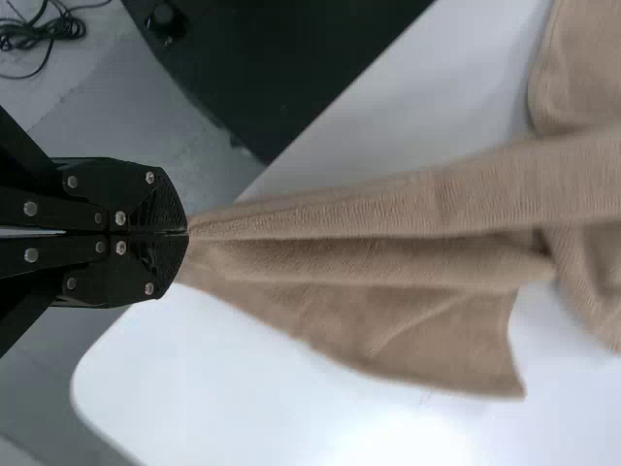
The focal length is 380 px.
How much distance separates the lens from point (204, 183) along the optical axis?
103.2 centimetres

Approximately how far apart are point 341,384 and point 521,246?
17.9 centimetres

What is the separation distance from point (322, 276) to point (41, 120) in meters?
1.09

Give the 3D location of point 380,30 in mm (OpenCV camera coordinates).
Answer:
(128, -390, 738)

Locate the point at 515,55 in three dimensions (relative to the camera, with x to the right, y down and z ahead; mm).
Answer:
(149, -131, 282)

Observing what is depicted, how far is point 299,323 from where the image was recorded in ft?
0.98

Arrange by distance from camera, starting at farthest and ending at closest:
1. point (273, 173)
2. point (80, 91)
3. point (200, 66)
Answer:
point (80, 91), point (200, 66), point (273, 173)

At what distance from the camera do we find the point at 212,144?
1024mm

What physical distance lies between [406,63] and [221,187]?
82.5cm

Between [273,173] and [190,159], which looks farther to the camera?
[190,159]

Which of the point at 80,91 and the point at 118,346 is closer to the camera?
the point at 118,346

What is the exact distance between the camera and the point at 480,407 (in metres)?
0.31

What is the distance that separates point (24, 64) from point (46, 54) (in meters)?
0.06

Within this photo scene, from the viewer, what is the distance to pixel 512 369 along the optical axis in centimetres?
30.8

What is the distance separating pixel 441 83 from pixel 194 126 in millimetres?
866

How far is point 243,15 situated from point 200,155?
1.361 ft

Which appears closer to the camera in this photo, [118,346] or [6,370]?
[118,346]

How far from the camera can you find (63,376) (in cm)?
106.0

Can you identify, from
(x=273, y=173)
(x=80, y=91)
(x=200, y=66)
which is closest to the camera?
(x=273, y=173)

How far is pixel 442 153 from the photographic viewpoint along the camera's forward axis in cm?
28.0

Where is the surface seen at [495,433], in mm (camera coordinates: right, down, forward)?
(151, 170, 316)

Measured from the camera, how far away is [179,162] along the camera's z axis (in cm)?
102.5

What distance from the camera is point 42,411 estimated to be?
1.05 metres
